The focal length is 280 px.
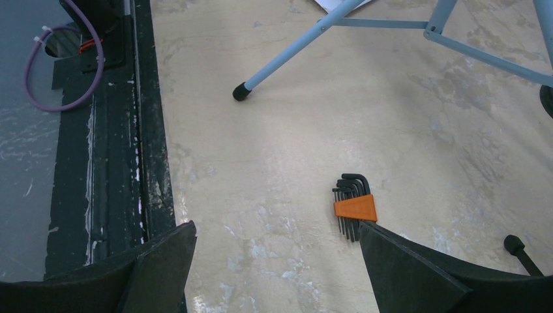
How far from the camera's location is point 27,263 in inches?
12.74

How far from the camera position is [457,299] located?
6.7 centimetres

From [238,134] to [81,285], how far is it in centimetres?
33.7

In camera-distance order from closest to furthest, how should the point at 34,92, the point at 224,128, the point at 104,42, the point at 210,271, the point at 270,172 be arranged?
1. the point at 210,271
2. the point at 270,172
3. the point at 224,128
4. the point at 34,92
5. the point at 104,42

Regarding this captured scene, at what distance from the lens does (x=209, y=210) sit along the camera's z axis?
0.346m

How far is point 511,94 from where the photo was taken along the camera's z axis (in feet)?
1.280

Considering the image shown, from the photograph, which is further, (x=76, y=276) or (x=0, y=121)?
(x=0, y=121)

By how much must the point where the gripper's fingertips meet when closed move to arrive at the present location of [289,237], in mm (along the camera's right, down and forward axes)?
(12, 53, 180)

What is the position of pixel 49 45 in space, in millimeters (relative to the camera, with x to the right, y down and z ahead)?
(-405, -199, 488)

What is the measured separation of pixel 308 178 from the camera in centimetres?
35.6

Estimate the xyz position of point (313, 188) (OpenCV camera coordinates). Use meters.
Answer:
(0.040, 0.035, 0.350)

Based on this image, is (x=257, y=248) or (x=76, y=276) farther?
(x=257, y=248)

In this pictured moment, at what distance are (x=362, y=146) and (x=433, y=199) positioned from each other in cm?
10.5

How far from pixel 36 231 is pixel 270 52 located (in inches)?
15.77

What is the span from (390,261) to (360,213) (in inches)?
8.58

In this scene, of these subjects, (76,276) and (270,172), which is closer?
(76,276)

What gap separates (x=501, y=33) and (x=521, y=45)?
0.035 m

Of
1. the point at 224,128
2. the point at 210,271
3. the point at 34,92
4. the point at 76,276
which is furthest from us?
the point at 34,92

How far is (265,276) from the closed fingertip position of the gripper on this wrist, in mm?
187

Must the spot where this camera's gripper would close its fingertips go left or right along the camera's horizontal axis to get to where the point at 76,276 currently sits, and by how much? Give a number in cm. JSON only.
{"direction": "left", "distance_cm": 5.1}

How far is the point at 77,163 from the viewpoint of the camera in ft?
1.243

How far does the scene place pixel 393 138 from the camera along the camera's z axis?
37.2 centimetres

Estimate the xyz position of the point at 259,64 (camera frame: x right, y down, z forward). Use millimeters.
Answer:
(-34, -150, 447)

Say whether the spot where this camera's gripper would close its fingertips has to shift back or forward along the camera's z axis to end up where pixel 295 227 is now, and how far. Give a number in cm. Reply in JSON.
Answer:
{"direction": "forward", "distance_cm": 18.4}

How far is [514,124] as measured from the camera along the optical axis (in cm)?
36.9

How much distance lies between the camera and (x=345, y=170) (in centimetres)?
35.7

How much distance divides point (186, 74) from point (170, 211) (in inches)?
8.85
